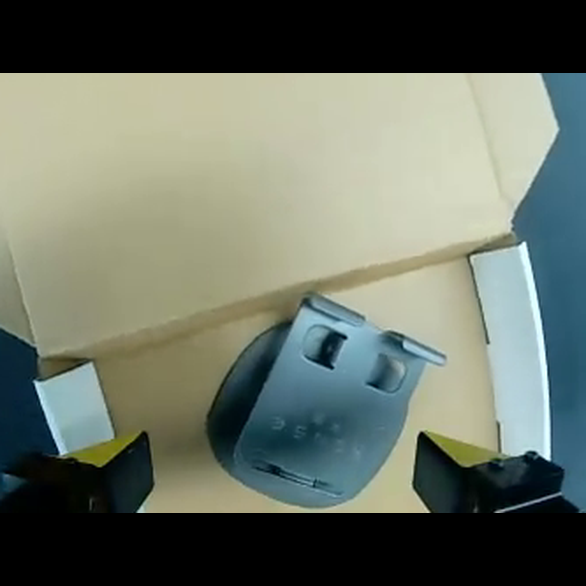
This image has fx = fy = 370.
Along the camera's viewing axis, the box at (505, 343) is 16.4 cm out.
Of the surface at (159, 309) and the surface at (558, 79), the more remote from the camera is the surface at (558, 79).
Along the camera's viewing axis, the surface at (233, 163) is 11.6 cm out.
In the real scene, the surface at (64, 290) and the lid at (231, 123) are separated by 8.1 cm, point to point.
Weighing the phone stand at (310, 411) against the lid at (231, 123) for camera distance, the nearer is the lid.
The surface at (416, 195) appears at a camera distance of 12.7 cm.
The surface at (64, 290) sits 11.1 cm from the camera.
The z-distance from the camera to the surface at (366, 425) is 14.7 cm.
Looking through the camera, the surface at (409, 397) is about 14.9 cm away.
